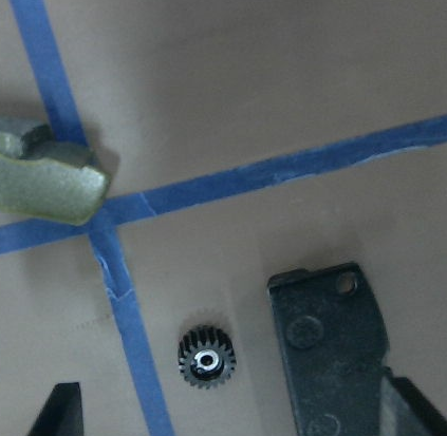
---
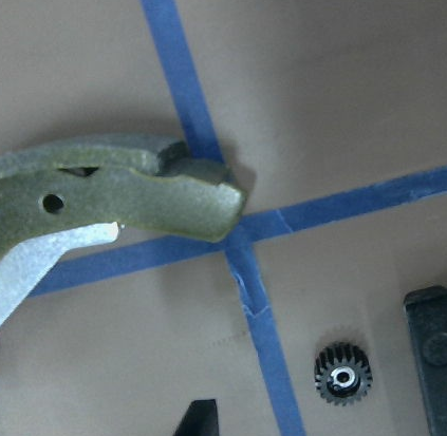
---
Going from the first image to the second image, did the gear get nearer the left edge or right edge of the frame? right edge
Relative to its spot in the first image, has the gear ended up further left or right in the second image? right
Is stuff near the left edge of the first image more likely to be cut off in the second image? no
